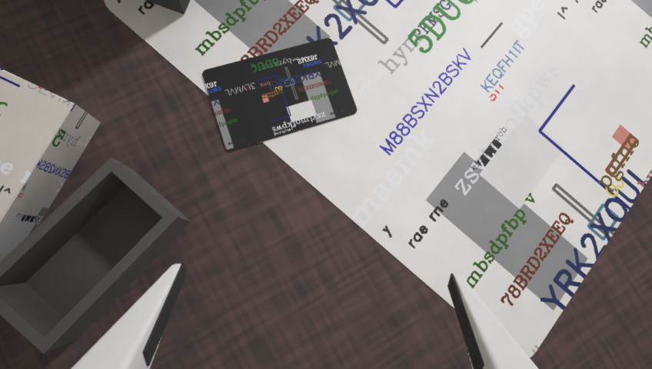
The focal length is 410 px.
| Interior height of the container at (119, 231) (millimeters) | 29 millimeters |
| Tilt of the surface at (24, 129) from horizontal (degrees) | 0 deg |
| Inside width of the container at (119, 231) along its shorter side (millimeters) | 35 millimeters |
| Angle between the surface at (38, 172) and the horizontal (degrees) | 90 deg |
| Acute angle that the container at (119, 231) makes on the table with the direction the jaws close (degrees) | 51 deg |
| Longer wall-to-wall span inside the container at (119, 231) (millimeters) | 75 millimeters |
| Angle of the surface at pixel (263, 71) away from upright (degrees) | 90 deg |
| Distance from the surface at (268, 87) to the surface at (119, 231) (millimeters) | 122 millimeters |
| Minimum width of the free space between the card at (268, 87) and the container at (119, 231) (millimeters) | 46 millimeters |
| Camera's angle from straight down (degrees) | 12 deg |
